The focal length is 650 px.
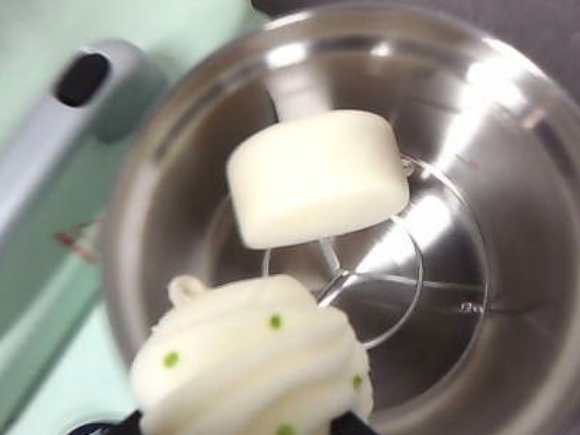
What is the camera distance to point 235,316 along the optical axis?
115 millimetres

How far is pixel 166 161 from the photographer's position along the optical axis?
0.222 metres

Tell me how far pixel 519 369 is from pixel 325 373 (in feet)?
0.410

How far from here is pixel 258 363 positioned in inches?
4.29

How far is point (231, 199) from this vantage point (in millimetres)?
257

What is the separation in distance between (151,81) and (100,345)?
11.5cm

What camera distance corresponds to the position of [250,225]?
0.232 meters

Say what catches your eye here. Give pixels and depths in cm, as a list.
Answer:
- smooth bun (319,177): 22.0 cm

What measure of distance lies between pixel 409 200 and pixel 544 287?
0.196 feet

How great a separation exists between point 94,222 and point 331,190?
0.338 ft

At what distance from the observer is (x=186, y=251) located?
0.244 m

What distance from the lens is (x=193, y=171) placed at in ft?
0.767

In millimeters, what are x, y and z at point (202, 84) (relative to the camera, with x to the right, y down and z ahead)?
(-29, -44, 217)

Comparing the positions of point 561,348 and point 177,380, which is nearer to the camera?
point 177,380

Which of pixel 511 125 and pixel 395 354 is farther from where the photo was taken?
pixel 395 354

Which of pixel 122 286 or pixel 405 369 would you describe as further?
pixel 405 369

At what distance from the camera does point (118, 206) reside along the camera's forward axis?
20.9cm

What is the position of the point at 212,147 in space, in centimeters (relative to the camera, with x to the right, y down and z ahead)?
(-2.8, -2.5, 23.3)
